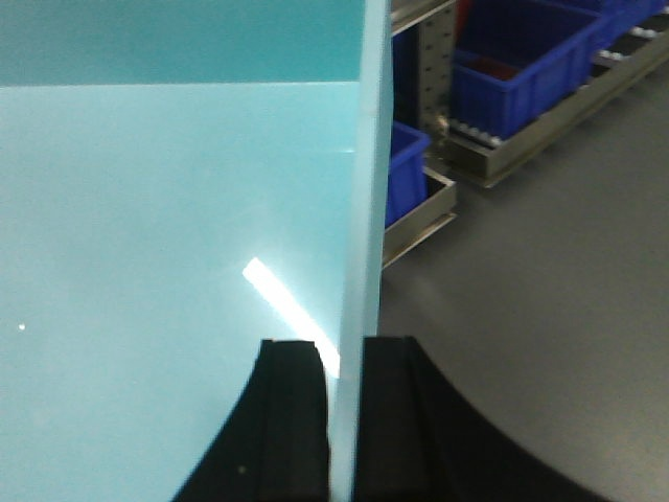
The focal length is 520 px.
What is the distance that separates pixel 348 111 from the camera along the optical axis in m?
0.24

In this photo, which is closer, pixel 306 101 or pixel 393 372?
pixel 393 372

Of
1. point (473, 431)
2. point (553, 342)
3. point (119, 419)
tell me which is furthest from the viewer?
point (553, 342)

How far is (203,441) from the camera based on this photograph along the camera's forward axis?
0.19 meters

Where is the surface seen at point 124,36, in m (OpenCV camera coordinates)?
(-0.095, -0.090, 0.237)

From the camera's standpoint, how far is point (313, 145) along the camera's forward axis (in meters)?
0.23

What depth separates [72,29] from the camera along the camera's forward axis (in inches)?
9.36

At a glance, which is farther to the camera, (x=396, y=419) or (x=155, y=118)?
(x=155, y=118)

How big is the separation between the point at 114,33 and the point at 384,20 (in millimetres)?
147

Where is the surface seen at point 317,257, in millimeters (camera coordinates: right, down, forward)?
(-7, 10, 210)

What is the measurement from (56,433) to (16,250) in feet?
0.27

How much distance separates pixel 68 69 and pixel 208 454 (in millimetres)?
231

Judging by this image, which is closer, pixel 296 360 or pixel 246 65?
pixel 296 360

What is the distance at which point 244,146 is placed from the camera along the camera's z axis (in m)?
0.23

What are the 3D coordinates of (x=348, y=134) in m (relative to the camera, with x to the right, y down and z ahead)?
(0.007, -0.045, 0.233)

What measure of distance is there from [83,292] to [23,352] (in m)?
0.03

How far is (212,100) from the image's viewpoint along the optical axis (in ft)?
0.79

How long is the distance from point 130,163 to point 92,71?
5.5cm

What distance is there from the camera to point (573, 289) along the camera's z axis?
118.3cm

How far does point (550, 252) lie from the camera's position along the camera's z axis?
4.158ft

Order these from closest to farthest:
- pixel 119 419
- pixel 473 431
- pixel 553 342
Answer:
pixel 473 431 < pixel 119 419 < pixel 553 342

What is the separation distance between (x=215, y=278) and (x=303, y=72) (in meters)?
0.10

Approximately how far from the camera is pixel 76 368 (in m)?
0.20
